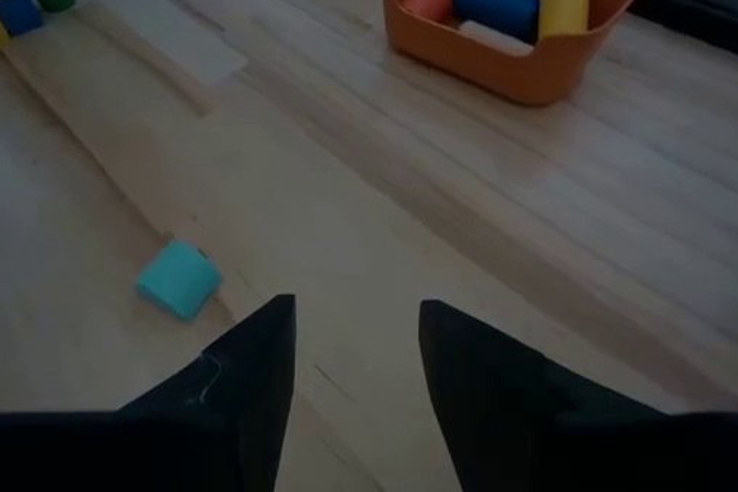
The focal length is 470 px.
A person stands opposite the camera, facing it. Is 'reach right from the blue block @ 15,7' the right advice for getting the small light-blue block @ 179,280? -> no
If the arm must approach the small light-blue block @ 179,280 from the side without crossing over the blue block @ 15,7 in the image, should it come from the right or left? -> right
When rendering a z-buffer whose values increase with distance from the camera, which has the smaller value, the blue block @ 15,7 or the small light-blue block @ 179,280? -> the small light-blue block
Picture a shutter sliding up over the image from the bottom. Which gets covered first: the blue block @ 15,7 or the small light-blue block @ 179,280? -> the small light-blue block
